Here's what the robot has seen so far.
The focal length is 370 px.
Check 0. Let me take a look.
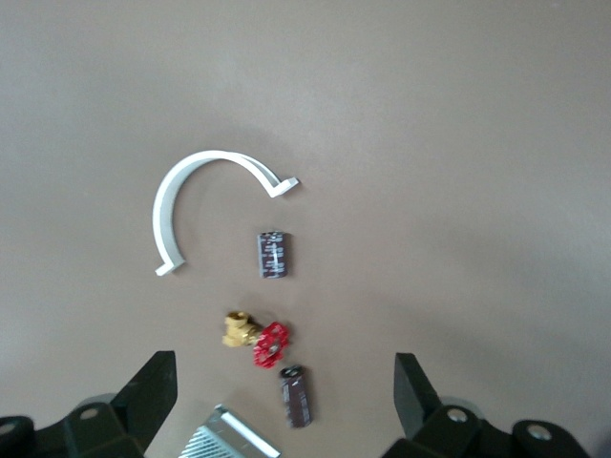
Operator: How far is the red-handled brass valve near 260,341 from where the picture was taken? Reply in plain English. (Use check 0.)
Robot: The camera sees the red-handled brass valve near 260,341 at a depth of 15 inches.
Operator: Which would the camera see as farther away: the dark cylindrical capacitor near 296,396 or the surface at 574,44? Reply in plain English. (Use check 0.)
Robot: Seen from the camera, of the dark cylindrical capacitor near 296,396 and the surface at 574,44 the further one is the dark cylindrical capacitor near 296,396.
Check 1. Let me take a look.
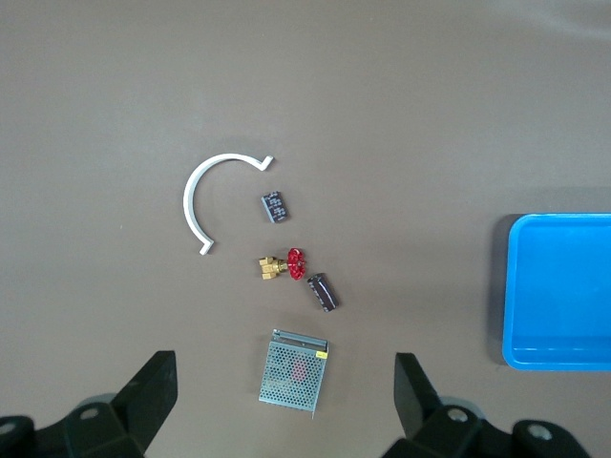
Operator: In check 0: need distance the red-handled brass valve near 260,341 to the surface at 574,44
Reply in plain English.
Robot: From the red-handled brass valve near 260,341 to the surface at 574,44 it is 16 inches.
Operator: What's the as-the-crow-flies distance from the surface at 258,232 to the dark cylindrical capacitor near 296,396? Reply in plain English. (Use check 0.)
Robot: Between the surface at 258,232 and the dark cylindrical capacitor near 296,396, the distance is 7 inches.
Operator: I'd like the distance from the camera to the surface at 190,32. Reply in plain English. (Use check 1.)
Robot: The surface at 190,32 has a depth from the camera of 24 inches.
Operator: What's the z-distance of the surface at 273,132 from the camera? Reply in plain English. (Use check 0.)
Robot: The range from the camera to the surface at 273,132 is 16 inches.
